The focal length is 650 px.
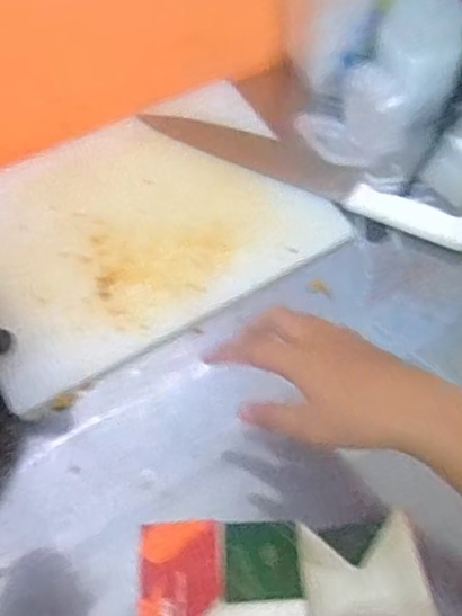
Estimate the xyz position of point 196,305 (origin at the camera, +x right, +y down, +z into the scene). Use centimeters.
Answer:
(-3.0, -0.2, 59.7)

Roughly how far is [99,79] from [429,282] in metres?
0.38

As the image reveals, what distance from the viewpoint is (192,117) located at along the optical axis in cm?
70.4

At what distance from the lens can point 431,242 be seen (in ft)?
2.04

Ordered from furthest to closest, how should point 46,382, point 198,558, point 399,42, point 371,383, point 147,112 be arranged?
point 147,112 → point 399,42 → point 46,382 → point 198,558 → point 371,383

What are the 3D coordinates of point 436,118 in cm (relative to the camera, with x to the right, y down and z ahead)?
(22.0, -20.3, 68.1)

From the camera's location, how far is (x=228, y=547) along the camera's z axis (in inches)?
17.05

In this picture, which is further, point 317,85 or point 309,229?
point 317,85

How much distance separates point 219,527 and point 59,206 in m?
0.36

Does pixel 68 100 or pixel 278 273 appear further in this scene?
pixel 68 100

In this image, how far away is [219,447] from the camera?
0.66m

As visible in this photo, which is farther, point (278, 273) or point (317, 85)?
point (317, 85)

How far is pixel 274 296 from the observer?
0.60m

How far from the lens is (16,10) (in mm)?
568

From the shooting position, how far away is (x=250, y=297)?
597mm

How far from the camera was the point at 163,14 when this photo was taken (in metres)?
0.65

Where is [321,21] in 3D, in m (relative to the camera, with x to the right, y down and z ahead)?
(0.093, -0.292, 0.659)

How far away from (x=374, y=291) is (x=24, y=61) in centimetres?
38.4

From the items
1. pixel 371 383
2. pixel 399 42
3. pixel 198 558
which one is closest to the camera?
pixel 371 383

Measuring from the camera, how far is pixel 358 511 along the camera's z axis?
2.173 feet

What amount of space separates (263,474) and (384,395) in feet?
1.01

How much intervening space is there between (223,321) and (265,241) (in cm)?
8.7
